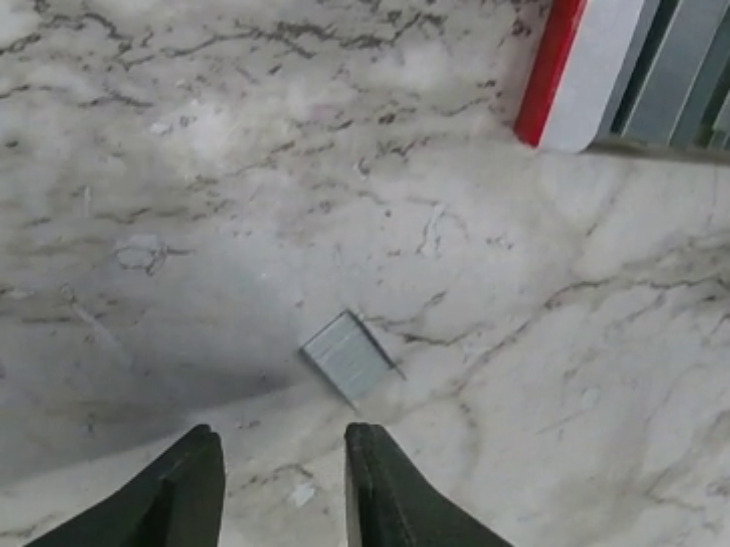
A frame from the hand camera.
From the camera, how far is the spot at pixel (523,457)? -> About 20.9 centimetres from the camera.
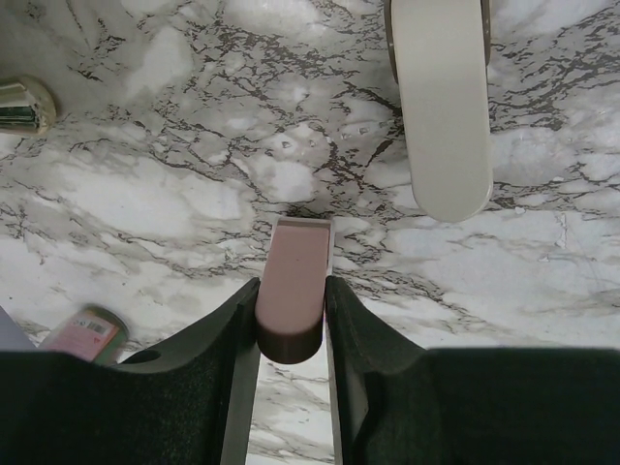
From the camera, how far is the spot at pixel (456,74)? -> About 9.7 centimetres from the camera.
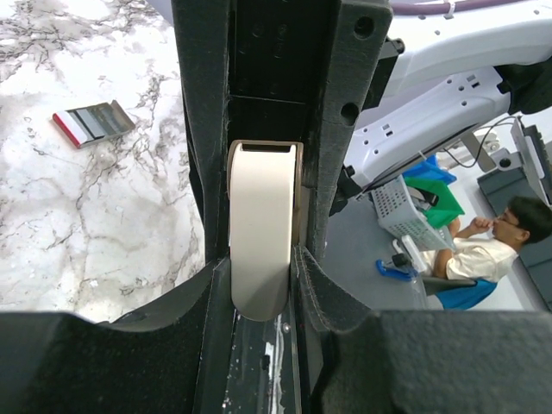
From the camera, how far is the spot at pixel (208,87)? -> About 13.6 centimetres from the camera.
